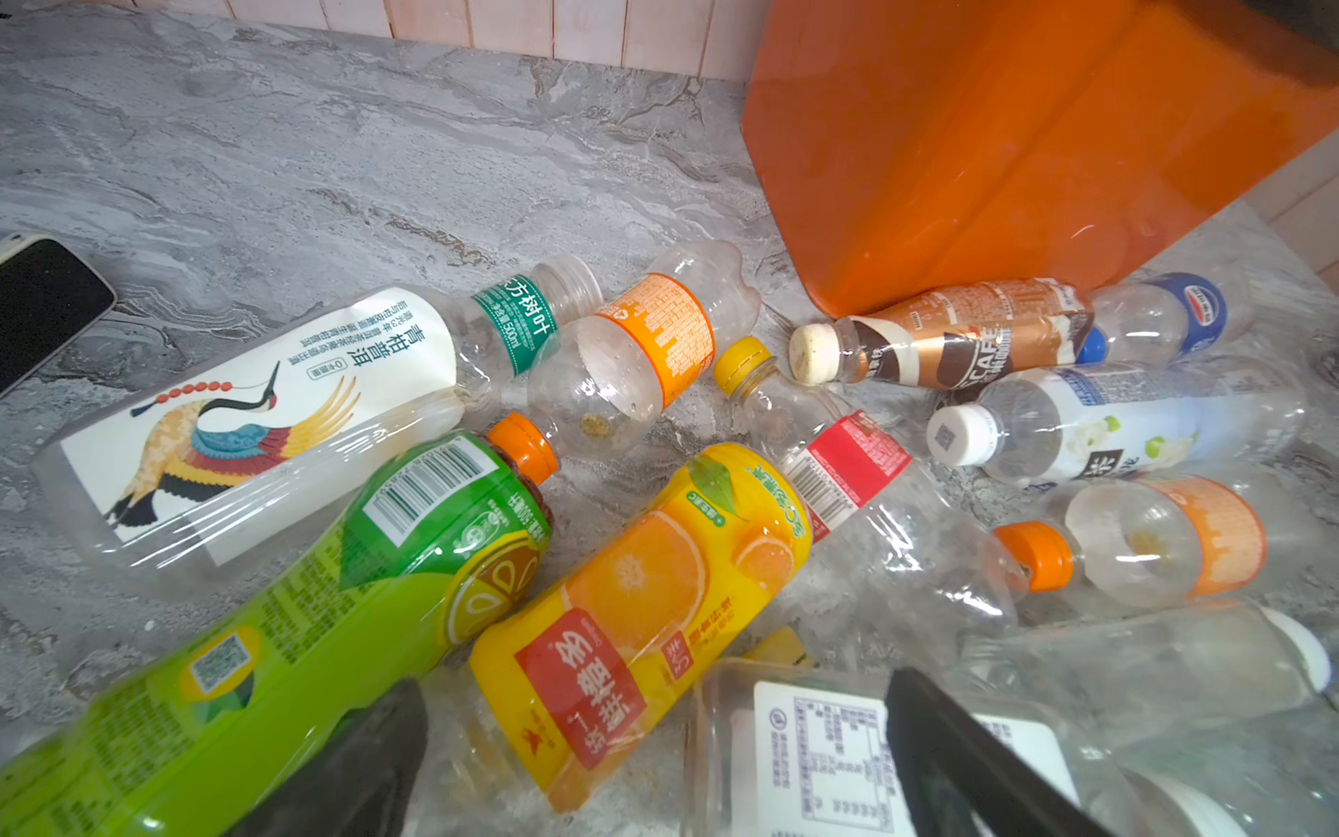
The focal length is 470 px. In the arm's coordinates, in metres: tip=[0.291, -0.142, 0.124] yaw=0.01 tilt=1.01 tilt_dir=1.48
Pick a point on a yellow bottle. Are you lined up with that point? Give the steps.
Yellow bottle: at (653, 579)
Going straight down, the gripper lands at: (621, 715)
Offset right in the picture ~ 0.009 m
Offset up in the picture ~ 0.038 m
Picture right, in the arm's axes = (cos(yaw), sin(yaw)) = (cos(0.01), sin(0.01)) = (1.000, 0.010)
Picture up, in the arm's axes = (-sin(yaw), cos(yaw)) = (-0.010, 1.000)
Move = offset right * picture right + offset up * picture up = 0.009 * (1.000, 0.010) + 0.038 * (-0.010, 1.000) = (0.009, 0.038) m
New position = tip + move = (0.291, -0.142) + (0.009, 0.038) = (0.300, -0.104) m
Distance to move = sqrt(0.009**2 + 0.038**2) = 0.039 m
Lined up (within 0.02 m)? 0.039 >= 0.02, so no
